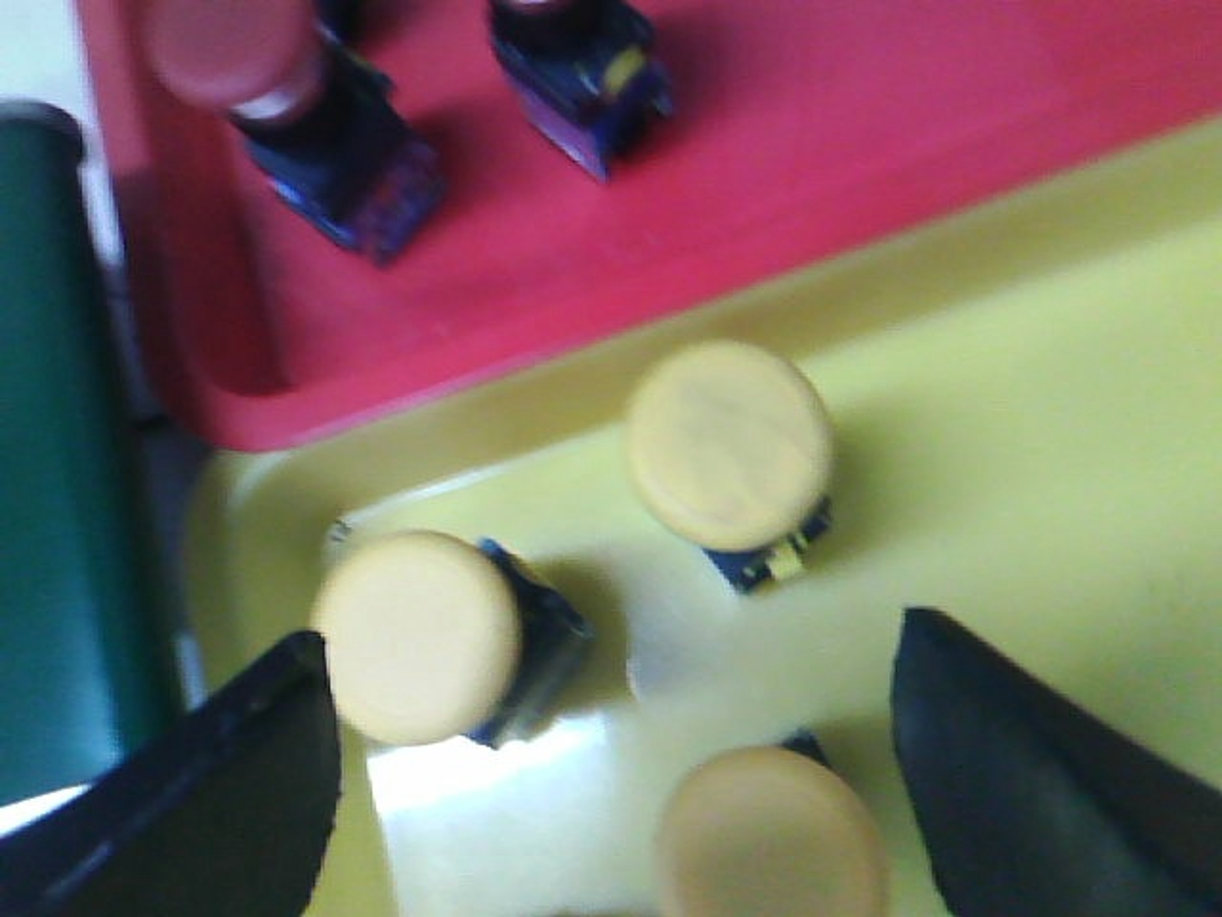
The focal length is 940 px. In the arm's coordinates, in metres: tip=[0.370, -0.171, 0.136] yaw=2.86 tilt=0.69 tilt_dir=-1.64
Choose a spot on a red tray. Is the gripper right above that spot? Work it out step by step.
Red tray: pixel (837, 123)
Spot straight below the gripper: (715, 714)
Gap right in the picture ~ 0.042 m
Gap up in the picture ~ 0.156 m
Picture right, in the arm's axes = (cos(yaw), sin(yaw)) = (cos(2.86), sin(2.86)) = (-0.961, 0.278)
Picture up, in the arm's axes = (-sin(yaw), cos(yaw)) = (-0.278, -0.961)
Move = gap right * picture right + gap up * picture up = 0.042 * (-0.961, 0.278) + 0.156 * (-0.278, -0.961) = (-0.084, -0.138) m
New position = tip + move = (0.370, -0.171) + (-0.084, -0.138) = (0.286, -0.309) m
Length of the move = sqrt((-0.084)**2 + (-0.138)**2) = 0.162 m
Lined up (within 0.02 m)? 0.162 >= 0.02, so no
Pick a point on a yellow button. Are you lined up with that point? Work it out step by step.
Yellow button: pixel (413, 612)
Spot straight below the gripper: (715, 714)
Gap right in the picture ~ -0.046 m
Gap up in the picture ~ 0.017 m
Picture right, in the arm's axes = (cos(yaw), sin(yaw)) = (cos(2.86), sin(2.86)) = (-0.961, 0.278)
Picture up, in the arm's axes = (-sin(yaw), cos(yaw)) = (-0.278, -0.961)
Move = gap right * picture right + gap up * picture up = -0.046 * (-0.961, 0.278) + 0.017 * (-0.278, -0.961) = (0.039, -0.029) m
New position = tip + move = (0.370, -0.171) + (0.039, -0.029) = (0.409, -0.200) m
Length of the move = sqrt(0.039**2 + (-0.029)**2) = 0.049 m
Lined up (within 0.02 m)? 0.049 >= 0.02, so no
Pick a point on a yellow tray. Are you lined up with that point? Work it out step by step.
Yellow tray: pixel (1012, 358)
Spot straight below the gripper: (715, 714)
Gap right in the picture ~ 0.079 m
Gap up in the picture ~ 0.085 m
Picture right, in the arm's axes = (cos(yaw), sin(yaw)) = (cos(2.86), sin(2.86)) = (-0.961, 0.278)
Picture up, in the arm's axes = (-sin(yaw), cos(yaw)) = (-0.278, -0.961)
Move = gap right * picture right + gap up * picture up = 0.079 * (-0.961, 0.278) + 0.085 * (-0.278, -0.961) = (-0.100, -0.060) m
New position = tip + move = (0.370, -0.171) + (-0.100, -0.060) = (0.270, -0.231) m
Length of the move = sqrt((-0.100)**2 + (-0.060)**2) = 0.117 m
Lined up (within 0.02 m)? 0.117 >= 0.02, so no
